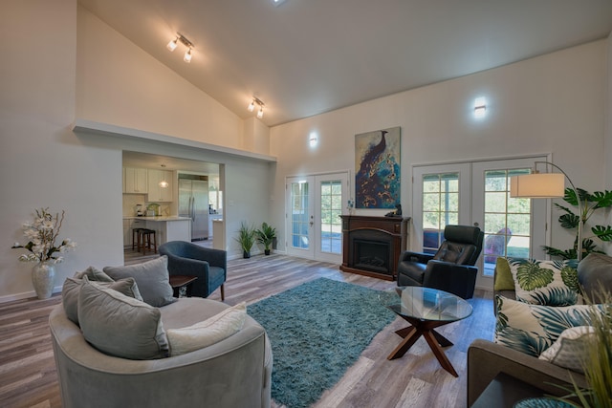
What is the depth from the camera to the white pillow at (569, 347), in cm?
105.8
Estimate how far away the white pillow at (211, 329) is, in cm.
123.1
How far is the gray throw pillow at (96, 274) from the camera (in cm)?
170.8
